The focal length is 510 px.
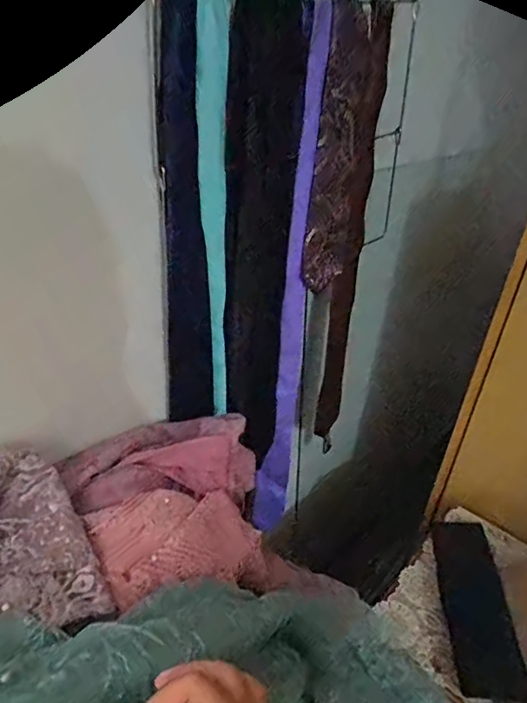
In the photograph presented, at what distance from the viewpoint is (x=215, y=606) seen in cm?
48.0

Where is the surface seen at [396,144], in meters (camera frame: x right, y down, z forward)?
(0.203, -0.316, 0.770)

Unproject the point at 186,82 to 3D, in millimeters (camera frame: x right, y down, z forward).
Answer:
(-72, -250, 470)

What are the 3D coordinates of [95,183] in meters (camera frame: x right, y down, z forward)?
(-0.166, -0.167, 0.504)

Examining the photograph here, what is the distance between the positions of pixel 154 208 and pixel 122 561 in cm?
34.2

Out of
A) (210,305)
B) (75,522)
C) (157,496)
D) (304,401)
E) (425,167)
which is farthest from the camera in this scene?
(425,167)

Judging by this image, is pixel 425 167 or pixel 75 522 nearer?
pixel 75 522

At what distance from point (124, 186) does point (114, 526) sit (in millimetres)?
333

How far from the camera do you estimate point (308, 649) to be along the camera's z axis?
52.0cm

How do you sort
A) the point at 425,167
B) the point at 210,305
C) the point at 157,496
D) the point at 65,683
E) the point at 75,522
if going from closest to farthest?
the point at 65,683, the point at 75,522, the point at 157,496, the point at 210,305, the point at 425,167

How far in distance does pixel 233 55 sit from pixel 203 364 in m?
0.346

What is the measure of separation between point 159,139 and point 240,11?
158 millimetres

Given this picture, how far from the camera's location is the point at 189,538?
0.495m

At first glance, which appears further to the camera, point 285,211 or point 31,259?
point 285,211

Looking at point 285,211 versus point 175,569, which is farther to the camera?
point 285,211

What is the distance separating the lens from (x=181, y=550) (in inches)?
19.02

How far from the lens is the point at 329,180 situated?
2.149ft

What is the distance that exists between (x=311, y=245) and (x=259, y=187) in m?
0.108

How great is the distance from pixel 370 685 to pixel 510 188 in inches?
26.67

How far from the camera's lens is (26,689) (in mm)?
312

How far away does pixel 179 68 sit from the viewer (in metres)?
0.461

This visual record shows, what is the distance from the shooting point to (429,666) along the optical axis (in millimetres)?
691

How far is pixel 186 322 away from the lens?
593mm
